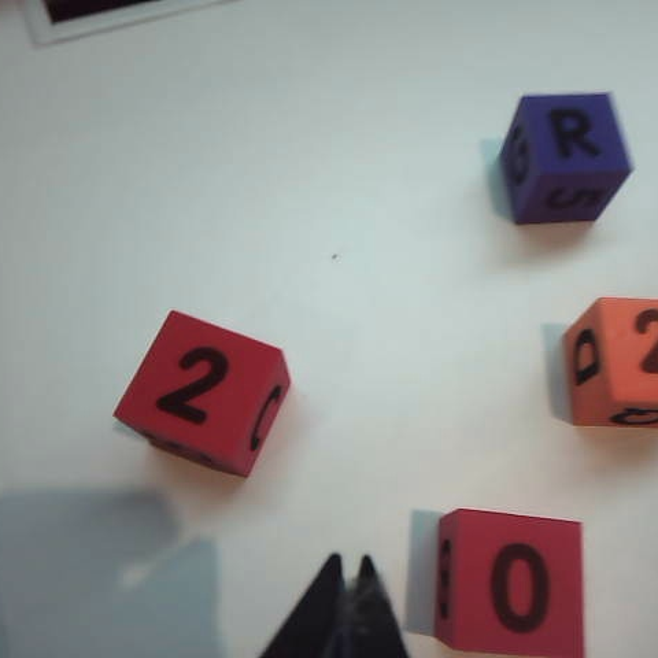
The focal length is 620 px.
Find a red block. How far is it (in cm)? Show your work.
Location: (203, 396)
Opposite edges: (141, 363), (272, 422)
Span in the image = sqrt((272 - 141)^2 + (422 - 363)^2) = 144 px
True span: about 6.3 cm
Distance from the camera = focal length * true span / span in the image = 620 * 6.3 / 144 = 27.1 cm
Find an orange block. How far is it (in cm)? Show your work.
Location: (639, 355)
Opposite edges: (642, 299), (642, 425)
Span in the image = 425 - 299 = 126 px
True span: about 6.2 cm
Distance from the camera = focal length * true span / span in the image = 620 * 6.2 / 126 = 30.5 cm
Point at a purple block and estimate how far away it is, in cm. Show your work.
Location: (566, 165)
Opposite edges: (502, 161), (627, 154)
Span in the image = sqrt((627 - 502)^2 + (161 - 154)^2) = 125 px
True span: about 7.0 cm
Distance from the camera = focal length * true span / span in the image = 620 * 7.0 / 125 = 34.7 cm
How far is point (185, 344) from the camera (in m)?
0.260
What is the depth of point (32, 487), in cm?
28.1
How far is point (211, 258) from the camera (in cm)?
33.2
